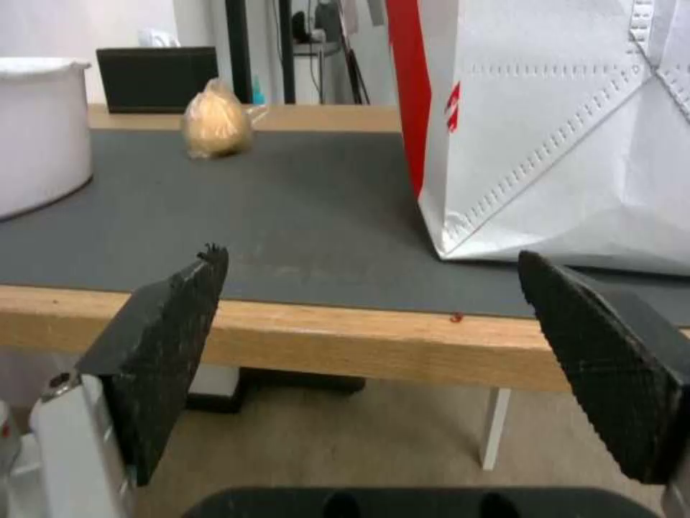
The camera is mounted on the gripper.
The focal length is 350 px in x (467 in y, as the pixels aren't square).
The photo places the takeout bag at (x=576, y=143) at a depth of 21.6 centimeters.
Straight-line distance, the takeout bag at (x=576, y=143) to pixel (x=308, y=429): 106.1 centimeters.
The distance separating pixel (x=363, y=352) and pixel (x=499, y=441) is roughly 105.9 centimeters.
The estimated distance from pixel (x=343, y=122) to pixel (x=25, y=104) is 44.2 centimeters.
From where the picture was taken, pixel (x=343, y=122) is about 63.8 centimeters away.
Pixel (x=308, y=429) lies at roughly 113.0 centimeters from the camera.
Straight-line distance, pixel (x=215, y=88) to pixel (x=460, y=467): 99.0 centimeters.
